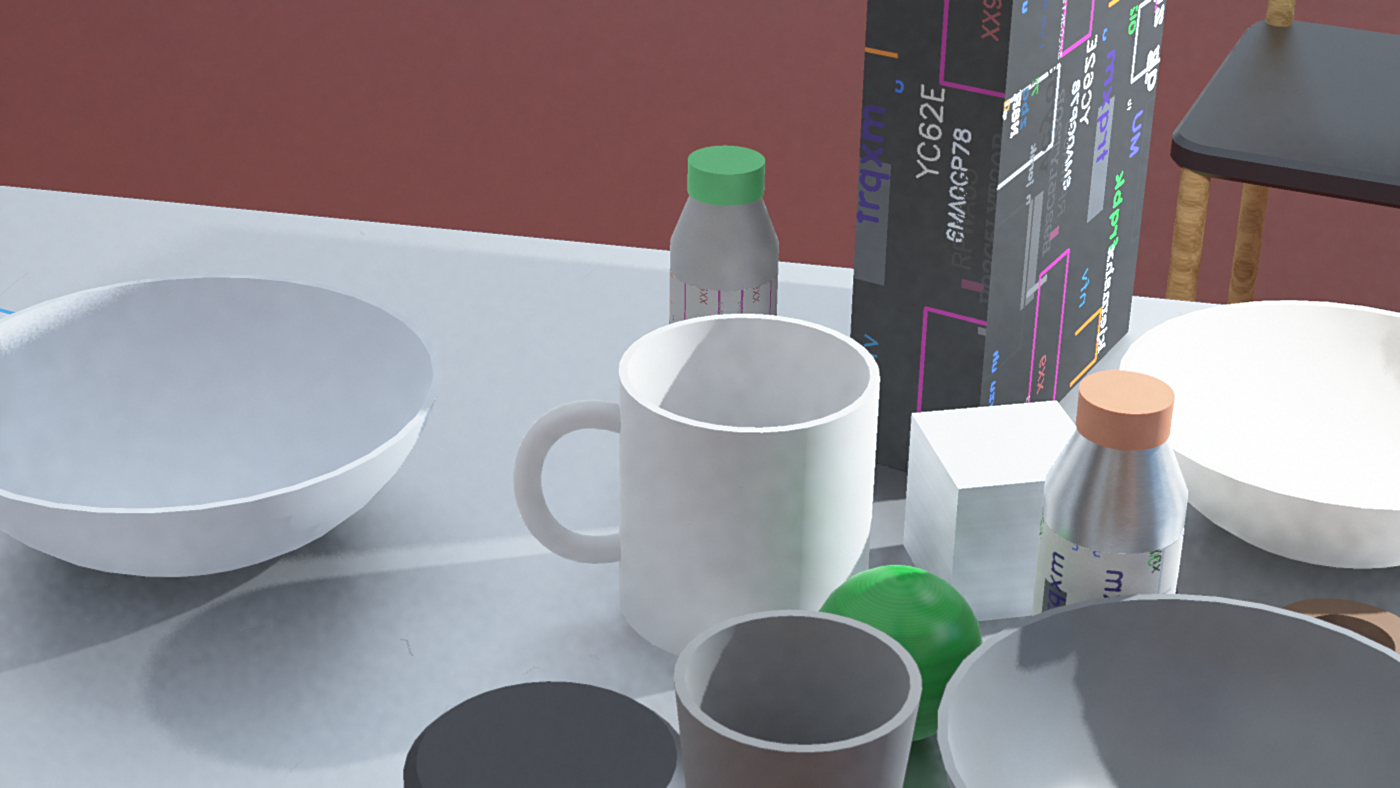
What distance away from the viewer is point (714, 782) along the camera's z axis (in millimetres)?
592

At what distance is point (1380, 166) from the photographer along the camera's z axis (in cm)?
205.7

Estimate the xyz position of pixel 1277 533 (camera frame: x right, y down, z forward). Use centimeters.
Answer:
(20.4, 4.9, 80.5)

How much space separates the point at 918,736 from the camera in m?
0.723

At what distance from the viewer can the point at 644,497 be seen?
2.511 ft

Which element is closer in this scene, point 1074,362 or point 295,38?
point 1074,362

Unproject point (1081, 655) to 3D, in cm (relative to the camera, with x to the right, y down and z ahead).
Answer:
(12.0, 8.3, 71.9)

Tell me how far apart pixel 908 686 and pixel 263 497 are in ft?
0.851

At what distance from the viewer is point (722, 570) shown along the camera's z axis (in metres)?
0.760

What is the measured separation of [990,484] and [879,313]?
0.384ft

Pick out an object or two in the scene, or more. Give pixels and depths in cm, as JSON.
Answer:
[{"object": "mug", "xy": [724, 485], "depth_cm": 74.5}, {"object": "bowl", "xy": [202, 419], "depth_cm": 90.7}]

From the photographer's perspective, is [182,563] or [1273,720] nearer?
[1273,720]

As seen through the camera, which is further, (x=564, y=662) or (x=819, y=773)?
(x=564, y=662)

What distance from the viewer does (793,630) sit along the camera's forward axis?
0.631 meters

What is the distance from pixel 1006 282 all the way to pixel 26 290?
17.99 inches

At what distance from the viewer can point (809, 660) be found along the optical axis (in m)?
0.634

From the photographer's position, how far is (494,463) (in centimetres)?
89.9

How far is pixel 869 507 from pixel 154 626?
25.2 cm
